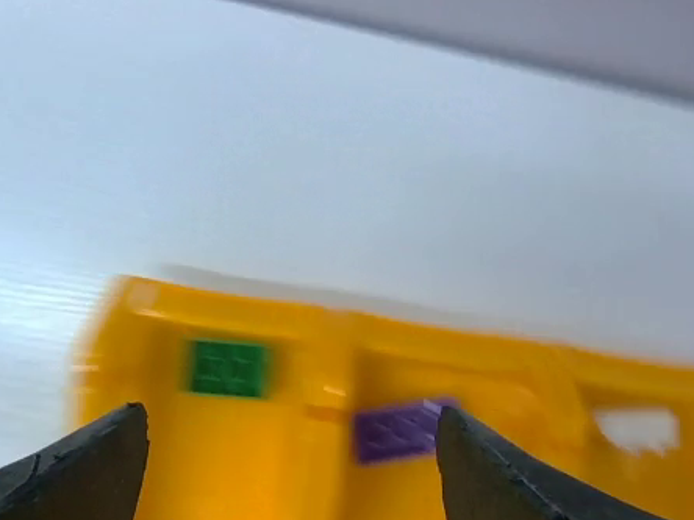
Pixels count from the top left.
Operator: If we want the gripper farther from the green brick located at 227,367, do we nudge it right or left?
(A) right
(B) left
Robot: (A)
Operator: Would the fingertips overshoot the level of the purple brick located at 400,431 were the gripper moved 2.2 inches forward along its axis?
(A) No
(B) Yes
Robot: (A)
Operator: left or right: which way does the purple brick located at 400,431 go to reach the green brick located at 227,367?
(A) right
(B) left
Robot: (B)
